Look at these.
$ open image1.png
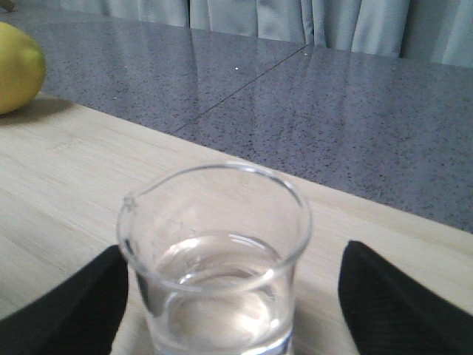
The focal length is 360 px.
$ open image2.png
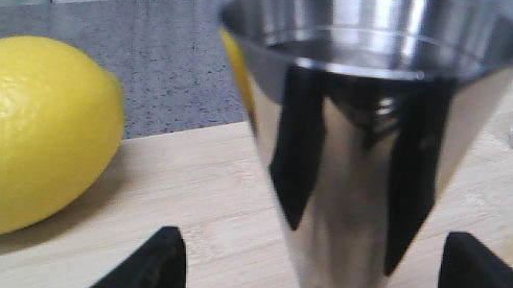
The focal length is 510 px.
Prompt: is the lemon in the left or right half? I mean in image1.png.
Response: left

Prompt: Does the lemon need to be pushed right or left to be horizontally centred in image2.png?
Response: right

